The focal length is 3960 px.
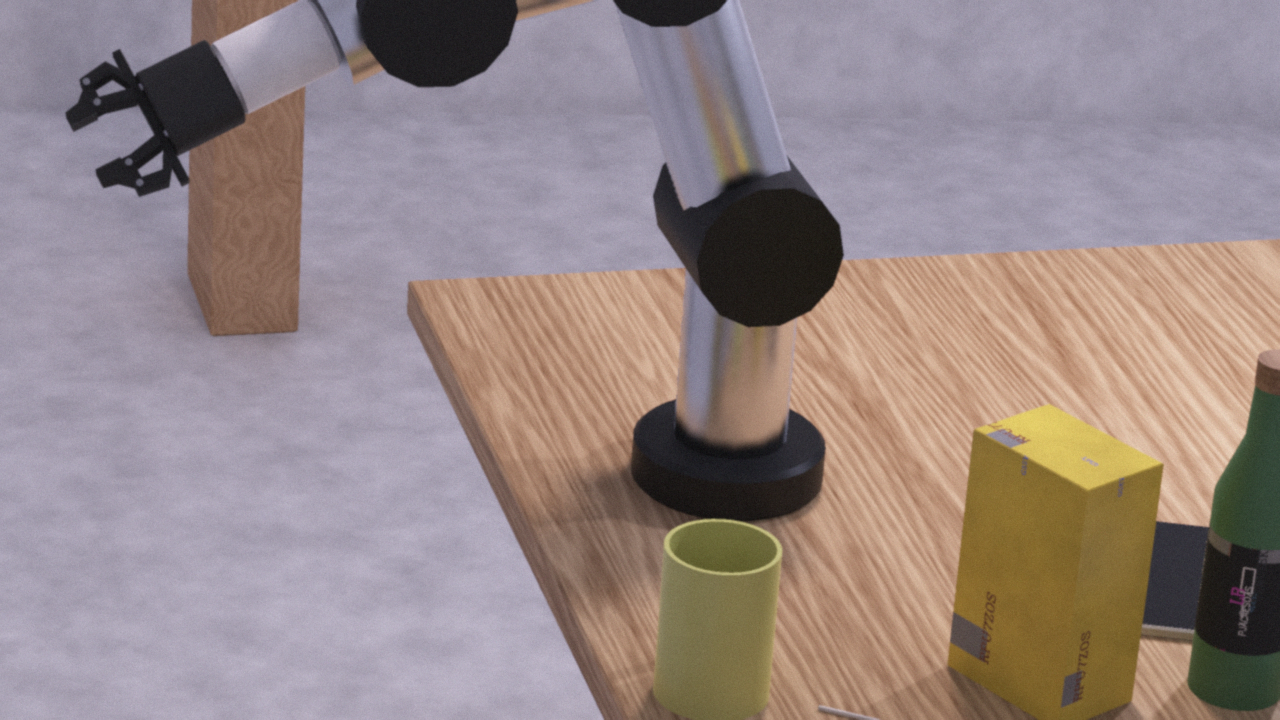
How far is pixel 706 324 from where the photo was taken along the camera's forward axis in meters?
2.658

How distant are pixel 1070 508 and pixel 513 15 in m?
0.476

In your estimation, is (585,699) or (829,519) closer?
(829,519)

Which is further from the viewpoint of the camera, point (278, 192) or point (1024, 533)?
point (278, 192)

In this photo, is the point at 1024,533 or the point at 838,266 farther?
the point at 838,266

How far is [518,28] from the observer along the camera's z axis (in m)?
5.133

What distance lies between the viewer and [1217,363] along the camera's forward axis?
2.967 metres

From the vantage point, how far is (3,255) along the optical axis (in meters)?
4.671

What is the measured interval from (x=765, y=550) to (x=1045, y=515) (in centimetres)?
17.5

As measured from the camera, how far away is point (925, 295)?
9.993 feet

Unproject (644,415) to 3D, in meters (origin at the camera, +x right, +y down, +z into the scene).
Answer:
(0.003, 0.039, 2.746)

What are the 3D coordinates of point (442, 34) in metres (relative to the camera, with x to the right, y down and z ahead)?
(-0.125, -0.207, 2.512)

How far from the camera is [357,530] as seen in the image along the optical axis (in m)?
4.104

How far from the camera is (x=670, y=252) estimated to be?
4805mm

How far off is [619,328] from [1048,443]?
1.923 ft

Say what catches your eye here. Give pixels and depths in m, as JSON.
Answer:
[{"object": "box", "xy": [1054, 564], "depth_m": 2.423}]

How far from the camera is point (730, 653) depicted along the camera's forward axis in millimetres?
2421

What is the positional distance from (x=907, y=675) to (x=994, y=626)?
0.226 ft
